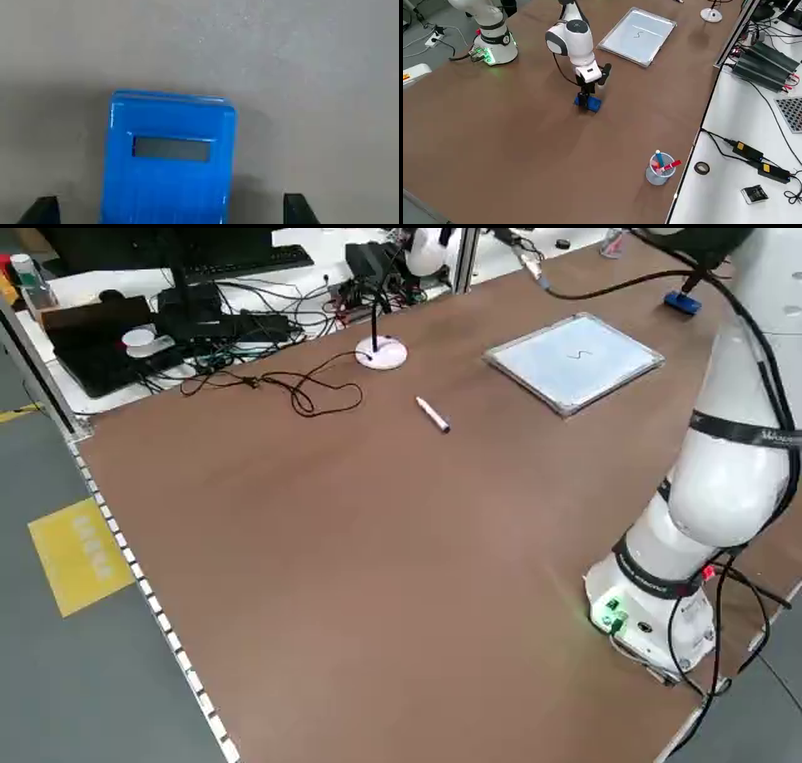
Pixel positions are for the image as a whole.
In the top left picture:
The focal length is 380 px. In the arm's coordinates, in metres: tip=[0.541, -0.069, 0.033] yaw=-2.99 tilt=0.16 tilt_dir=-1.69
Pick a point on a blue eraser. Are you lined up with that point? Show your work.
Blue eraser: pixel (166, 192)
Going straight down, the gripper lands at: (174, 197)
Error right in the picture ≈ -0.003 m
Error up in the picture ≈ 0.005 m
Picture right, in the arm's axes = (cos(yaw), sin(yaw)) = (cos(-2.99), sin(-2.99)) = (-0.989, -0.151)
Picture up, in the arm's axes = (-sin(yaw), cos(yaw)) = (0.151, -0.989)
Move = error right × picture right + error up × picture up = -0.003 × (-0.989, -0.151) + 0.005 × (0.151, -0.989) = (0.004, -0.004) m
Goal = tip + move = (0.541, -0.069) + (0.004, -0.004) = (0.545, -0.073) m
Distance to move = √(0.004² + (-0.004)²) = 0.006 m
Lined up (within 0.02 m)? 0.006 < 0.02, so yes
